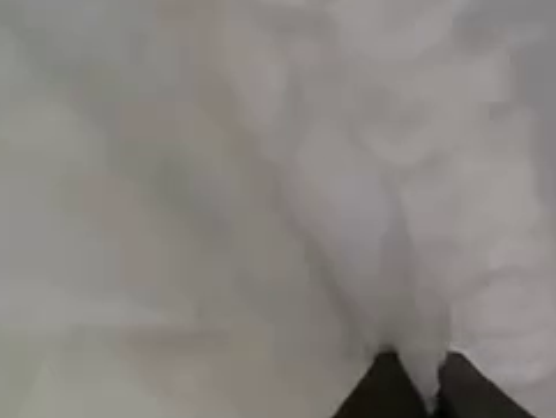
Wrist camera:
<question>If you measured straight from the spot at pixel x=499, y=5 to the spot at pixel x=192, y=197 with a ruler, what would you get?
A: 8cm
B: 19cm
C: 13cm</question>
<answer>A: 8cm</answer>
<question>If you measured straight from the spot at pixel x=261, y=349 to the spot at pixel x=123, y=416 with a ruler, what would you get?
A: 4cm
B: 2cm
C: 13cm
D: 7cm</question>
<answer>A: 4cm</answer>
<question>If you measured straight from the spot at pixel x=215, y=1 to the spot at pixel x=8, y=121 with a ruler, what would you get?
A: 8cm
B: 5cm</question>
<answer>B: 5cm</answer>
